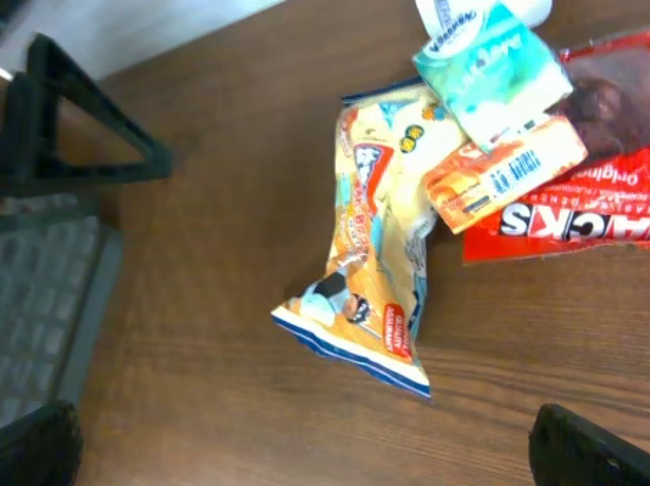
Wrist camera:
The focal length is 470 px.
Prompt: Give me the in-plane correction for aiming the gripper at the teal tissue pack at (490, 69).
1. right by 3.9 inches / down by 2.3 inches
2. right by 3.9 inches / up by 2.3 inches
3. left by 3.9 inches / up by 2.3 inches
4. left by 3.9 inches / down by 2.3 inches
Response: 2

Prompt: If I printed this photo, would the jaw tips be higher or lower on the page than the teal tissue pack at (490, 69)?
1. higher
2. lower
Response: 2

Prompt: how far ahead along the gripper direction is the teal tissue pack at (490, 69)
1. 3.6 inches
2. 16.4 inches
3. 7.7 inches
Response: 3

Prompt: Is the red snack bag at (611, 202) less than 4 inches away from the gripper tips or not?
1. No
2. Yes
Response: 1

